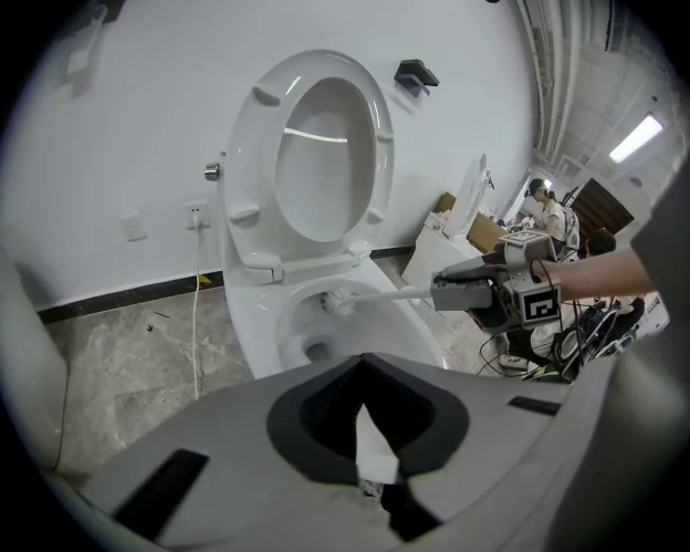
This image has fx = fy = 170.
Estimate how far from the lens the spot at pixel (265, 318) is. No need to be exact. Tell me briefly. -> Roughly 261 mm from the viewpoint.
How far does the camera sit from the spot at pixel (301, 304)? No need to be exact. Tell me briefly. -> It's about 415 mm away.
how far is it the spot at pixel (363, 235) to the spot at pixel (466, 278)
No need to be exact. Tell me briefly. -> The distance is about 253 mm.
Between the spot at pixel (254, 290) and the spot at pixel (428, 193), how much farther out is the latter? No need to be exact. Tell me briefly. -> By about 723 mm.
